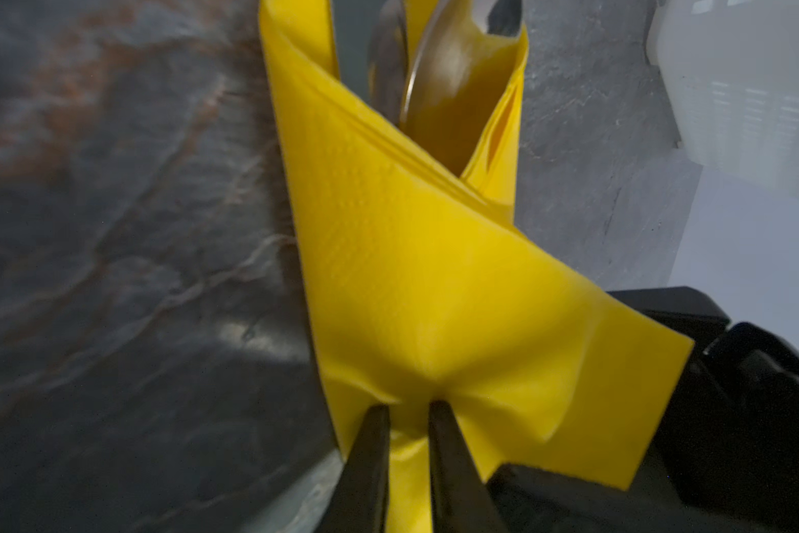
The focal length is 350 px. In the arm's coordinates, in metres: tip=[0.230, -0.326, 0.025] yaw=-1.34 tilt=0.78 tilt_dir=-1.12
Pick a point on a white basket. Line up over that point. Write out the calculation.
White basket: pixel (769, 32)
Where the gripper would land: (398, 427)
Offset right in the image ≈ 0.173 m
Offset up in the image ≈ 0.107 m
Image right, in the arm's axes = (cos(yaw), sin(yaw)) = (cos(-1.34), sin(-1.34)) = (0.229, -0.973)
Image up, in the arm's axes = (-sin(yaw), cos(yaw)) = (0.973, 0.229)
Move = offset right × image right + offset up × image up = 0.173 × (0.229, -0.973) + 0.107 × (0.973, 0.229) = (0.144, -0.144) m
Goal = tip + move = (0.230, -0.326) + (0.144, -0.144) = (0.374, -0.470) m
Length of the move = √(0.144² + (-0.144)²) = 0.204 m
Already lined up (within 0.02 m)? 0.204 ≥ 0.02, so no
